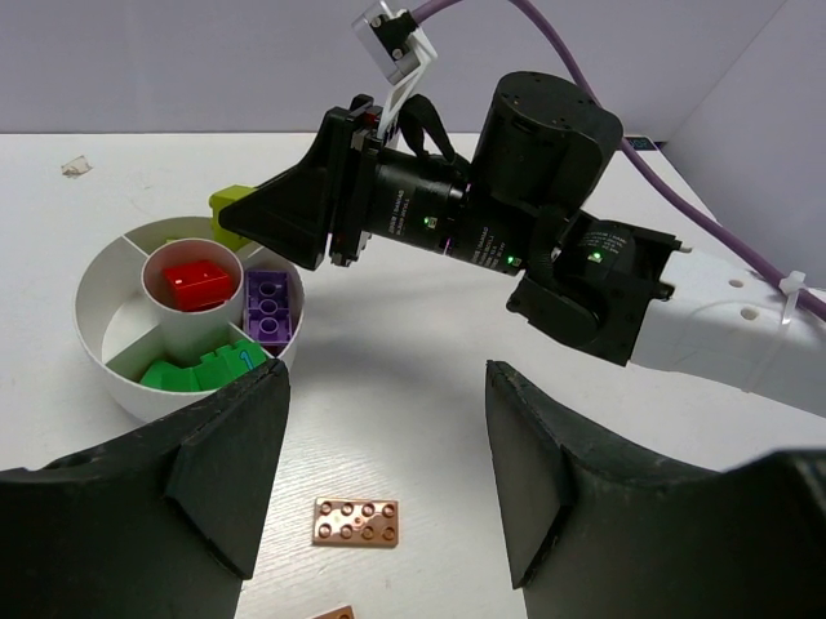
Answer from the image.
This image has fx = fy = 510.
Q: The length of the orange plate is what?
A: About 0.063 m.
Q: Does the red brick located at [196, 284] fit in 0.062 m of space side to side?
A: Yes.
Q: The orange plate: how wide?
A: About 0.032 m.
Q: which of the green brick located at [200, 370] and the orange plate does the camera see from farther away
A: The orange plate.
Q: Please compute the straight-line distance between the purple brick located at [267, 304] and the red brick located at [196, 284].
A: About 0.064 m.
